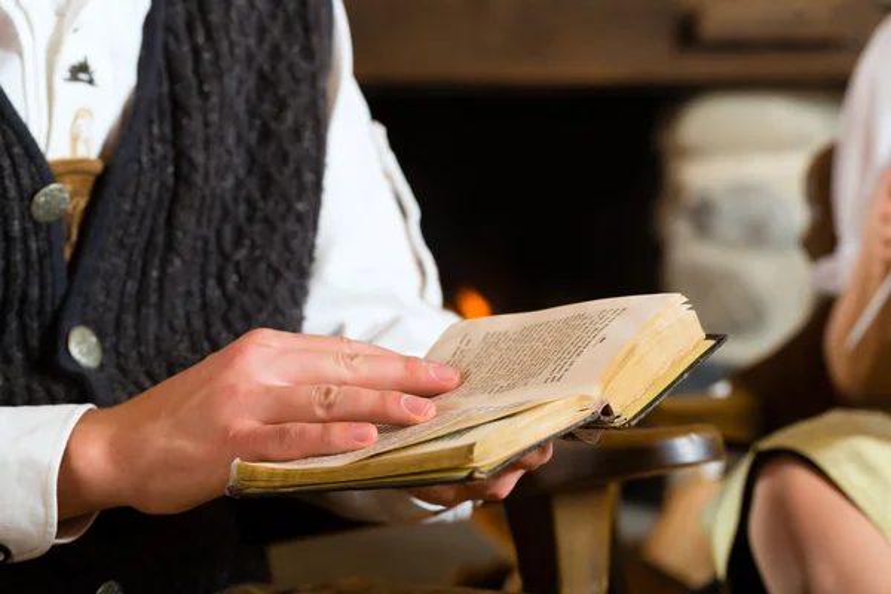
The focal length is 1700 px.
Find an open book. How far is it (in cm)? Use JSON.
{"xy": [514, 392], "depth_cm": 75.4}
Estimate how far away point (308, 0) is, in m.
0.991
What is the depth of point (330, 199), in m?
1.012
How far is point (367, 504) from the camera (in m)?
0.962
